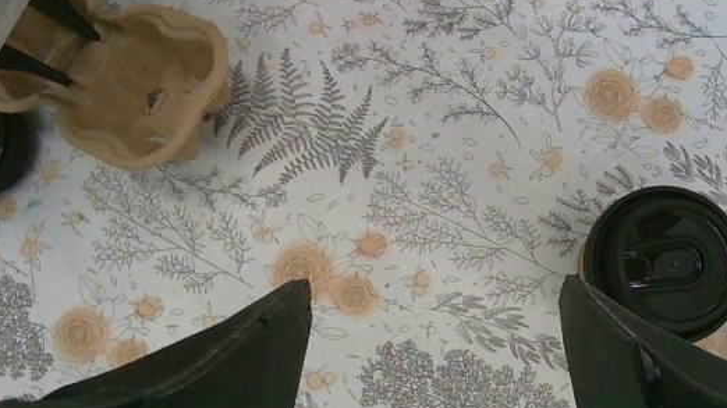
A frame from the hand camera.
Looking at the gripper, is the black lid at pixel (x=665, y=254) off to its left or its right?
A) right
B) left
A) right
What is the projected distance from the fingertips to the black lid at pixel (x=665, y=254) along the approach direction?
A) 9.6 cm
B) 36.9 cm
C) 23.6 cm
D) 15.1 cm
A) 9.6 cm
